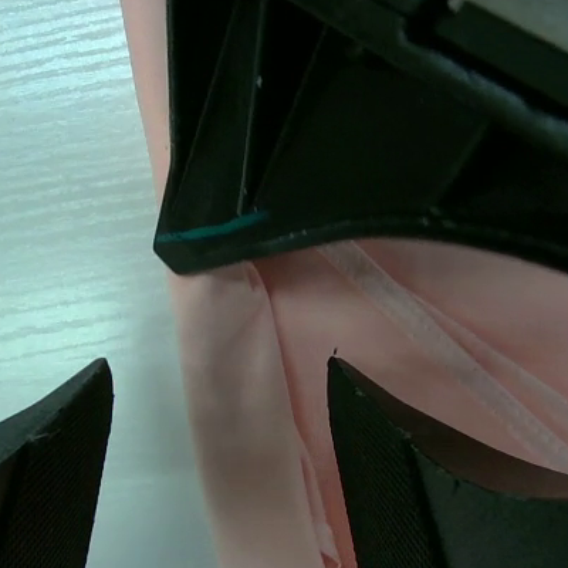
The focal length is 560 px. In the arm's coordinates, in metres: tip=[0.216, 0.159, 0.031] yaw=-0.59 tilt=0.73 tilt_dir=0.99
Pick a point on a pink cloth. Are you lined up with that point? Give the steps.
Pink cloth: at (536, 361)
Where the gripper would land if it went straight down: (216, 354)
Offset right in the image ≈ 0.099 m
Offset up in the image ≈ -0.002 m
Image right, in the arm's axes = (cos(yaw), sin(yaw)) = (cos(-0.59), sin(-0.59)) = (0.831, -0.556)
Image up, in the arm's axes = (-sin(yaw), cos(yaw)) = (0.556, 0.831)
Move = offset right × image right + offset up × image up = 0.099 × (0.831, -0.556) + (-0.002) × (0.556, 0.831) = (0.081, -0.057) m
New position = tip + move = (0.216, 0.159) + (0.081, -0.057) = (0.297, 0.102) m
Distance to move = √(0.081² + (-0.057)²) = 0.099 m
Lined up (within 0.02 m)? 0.099 ≥ 0.02, so no
